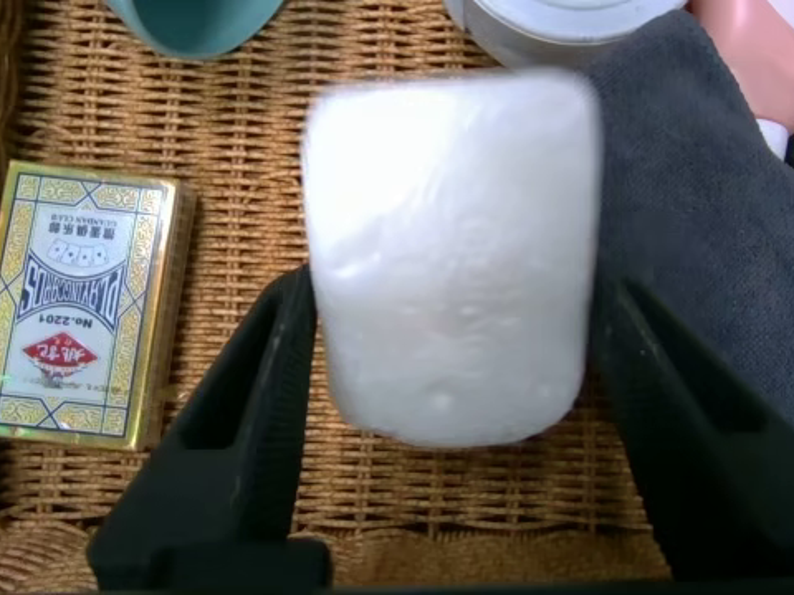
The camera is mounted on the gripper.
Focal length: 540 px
Prompt: Tell me how wide the white soap bar is. [centimetres] Roughly is fine. Tell me briefly.
Response: Looks like 5 centimeters.

Prompt: Which one's further back, the grey cloth or the white soap bar? Tell me briefly.
Response: The grey cloth is deeper.

Prompt: Using depth, how far is the white soap bar seen at 450,164 from the grey cloth seen at 766,263? [centimetres] Roughly is fine. Tell me briefly.
Response: They're about 12 centimeters apart.

